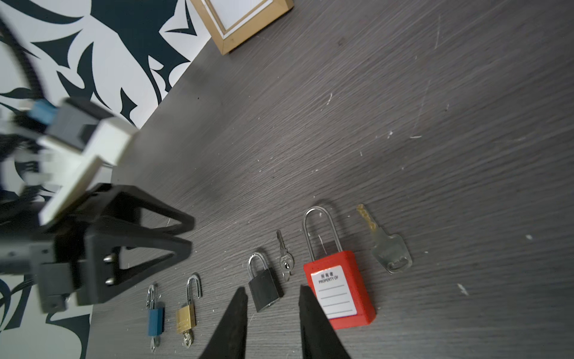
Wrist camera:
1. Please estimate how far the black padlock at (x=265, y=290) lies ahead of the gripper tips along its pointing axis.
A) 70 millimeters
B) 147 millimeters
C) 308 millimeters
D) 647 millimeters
A)
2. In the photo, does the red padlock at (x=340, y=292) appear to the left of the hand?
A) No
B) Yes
A)
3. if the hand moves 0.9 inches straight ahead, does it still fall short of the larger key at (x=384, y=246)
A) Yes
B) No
A)
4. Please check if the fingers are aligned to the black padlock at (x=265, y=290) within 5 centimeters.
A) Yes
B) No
B)
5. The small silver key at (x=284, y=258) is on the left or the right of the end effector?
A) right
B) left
A)
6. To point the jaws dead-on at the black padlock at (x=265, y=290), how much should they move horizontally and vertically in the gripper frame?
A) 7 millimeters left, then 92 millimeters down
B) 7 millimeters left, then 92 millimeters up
A)
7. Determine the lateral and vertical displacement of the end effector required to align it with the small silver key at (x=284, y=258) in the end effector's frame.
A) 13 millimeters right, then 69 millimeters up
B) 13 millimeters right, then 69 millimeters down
B)
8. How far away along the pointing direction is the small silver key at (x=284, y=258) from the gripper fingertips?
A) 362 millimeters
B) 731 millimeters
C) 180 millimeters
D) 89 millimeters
D)
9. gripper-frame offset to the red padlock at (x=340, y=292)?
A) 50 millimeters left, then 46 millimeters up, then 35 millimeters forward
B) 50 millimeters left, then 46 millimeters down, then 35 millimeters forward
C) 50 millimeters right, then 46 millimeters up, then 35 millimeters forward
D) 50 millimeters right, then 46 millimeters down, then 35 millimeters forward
D)
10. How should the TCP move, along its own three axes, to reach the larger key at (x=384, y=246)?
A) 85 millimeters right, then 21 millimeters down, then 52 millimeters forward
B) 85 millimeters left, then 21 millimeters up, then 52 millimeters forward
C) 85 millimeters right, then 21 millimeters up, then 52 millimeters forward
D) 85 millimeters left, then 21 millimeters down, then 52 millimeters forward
A)
